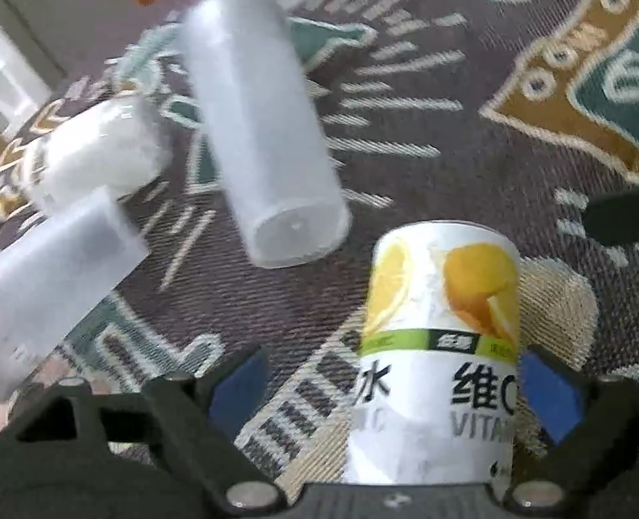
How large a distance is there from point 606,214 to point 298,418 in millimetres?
161

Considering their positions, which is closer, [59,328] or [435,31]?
[59,328]

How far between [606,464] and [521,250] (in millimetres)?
170

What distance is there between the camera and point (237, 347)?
253mm

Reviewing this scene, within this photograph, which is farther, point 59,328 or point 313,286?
point 59,328

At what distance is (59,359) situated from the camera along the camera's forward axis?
292mm

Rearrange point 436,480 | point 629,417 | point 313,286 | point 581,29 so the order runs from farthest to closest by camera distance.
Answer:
point 581,29, point 313,286, point 436,480, point 629,417

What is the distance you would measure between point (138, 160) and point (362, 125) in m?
0.15

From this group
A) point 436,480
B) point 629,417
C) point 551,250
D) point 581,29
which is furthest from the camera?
point 581,29

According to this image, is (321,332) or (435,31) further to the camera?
(435,31)

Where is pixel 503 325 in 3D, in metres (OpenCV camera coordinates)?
(0.064, 0.024, 0.161)

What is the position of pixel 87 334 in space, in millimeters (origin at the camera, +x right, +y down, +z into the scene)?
(-154, 50, 293)

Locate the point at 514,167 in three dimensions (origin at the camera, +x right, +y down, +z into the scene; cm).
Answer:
(10.4, -5.0, 24.3)

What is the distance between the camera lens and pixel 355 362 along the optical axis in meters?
0.23

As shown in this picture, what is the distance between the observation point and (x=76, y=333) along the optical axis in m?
0.30

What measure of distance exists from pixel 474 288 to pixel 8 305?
0.26 m

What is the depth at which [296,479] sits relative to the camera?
20.8 cm

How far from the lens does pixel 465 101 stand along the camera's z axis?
0.906 feet

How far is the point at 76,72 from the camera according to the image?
50.1cm

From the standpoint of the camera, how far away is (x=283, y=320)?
0.25 metres

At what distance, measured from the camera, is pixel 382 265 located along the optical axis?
0.604 ft

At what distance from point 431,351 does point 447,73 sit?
20.9cm

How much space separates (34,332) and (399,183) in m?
0.24
